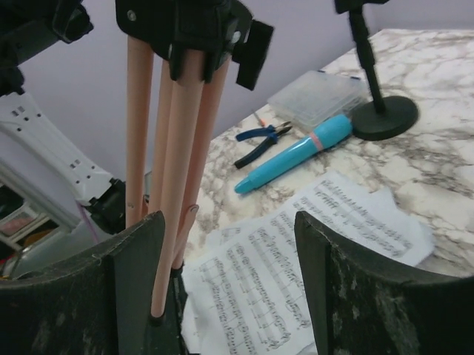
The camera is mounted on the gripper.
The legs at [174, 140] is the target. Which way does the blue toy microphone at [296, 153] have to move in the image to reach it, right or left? left
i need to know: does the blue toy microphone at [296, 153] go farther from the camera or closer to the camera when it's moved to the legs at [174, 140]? closer
